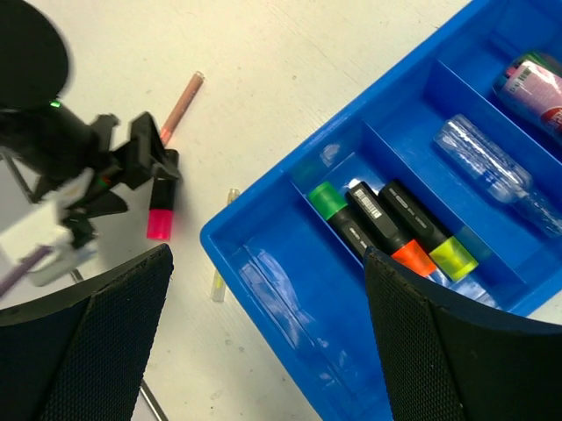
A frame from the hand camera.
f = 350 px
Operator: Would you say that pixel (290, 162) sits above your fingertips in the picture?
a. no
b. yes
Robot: b.
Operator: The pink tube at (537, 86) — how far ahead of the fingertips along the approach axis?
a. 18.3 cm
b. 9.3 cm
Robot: a.
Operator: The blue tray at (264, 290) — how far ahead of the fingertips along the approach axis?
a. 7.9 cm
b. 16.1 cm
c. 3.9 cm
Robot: a.
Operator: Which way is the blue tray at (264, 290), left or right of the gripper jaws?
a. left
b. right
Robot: a.
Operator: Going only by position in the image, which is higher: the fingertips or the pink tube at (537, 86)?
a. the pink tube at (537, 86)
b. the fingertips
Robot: a.
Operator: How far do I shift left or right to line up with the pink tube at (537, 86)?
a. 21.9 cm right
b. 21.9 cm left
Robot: a.
